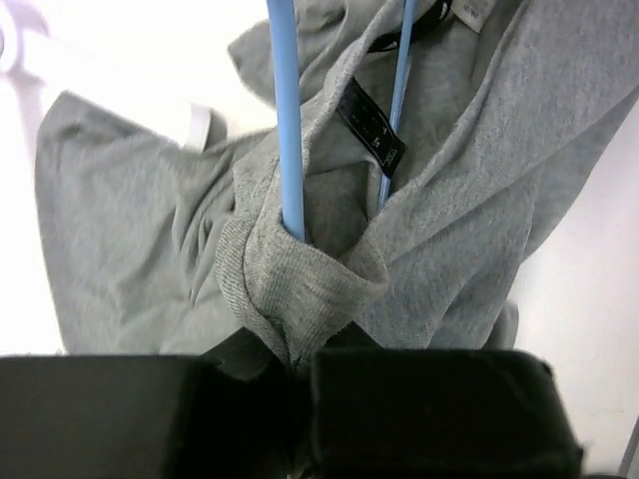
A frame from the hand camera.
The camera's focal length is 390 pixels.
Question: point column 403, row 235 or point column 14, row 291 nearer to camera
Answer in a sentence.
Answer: In the depth comparison of point column 403, row 235 and point column 14, row 291, the closer one is point column 403, row 235.

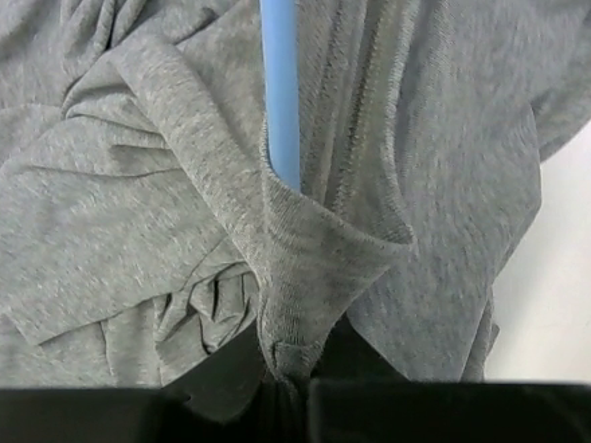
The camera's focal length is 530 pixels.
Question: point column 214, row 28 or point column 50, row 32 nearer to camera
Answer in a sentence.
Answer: In the depth comparison of point column 214, row 28 and point column 50, row 32, the closer one is point column 214, row 28.

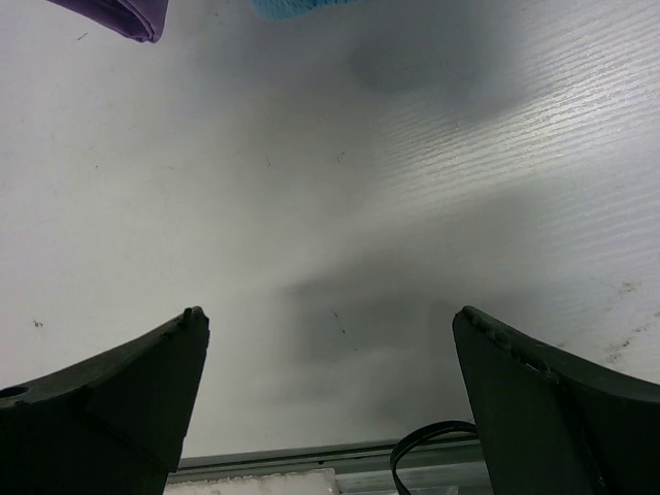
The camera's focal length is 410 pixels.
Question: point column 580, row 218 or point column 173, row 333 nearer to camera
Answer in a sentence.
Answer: In the depth comparison of point column 580, row 218 and point column 173, row 333, the closer one is point column 173, row 333.

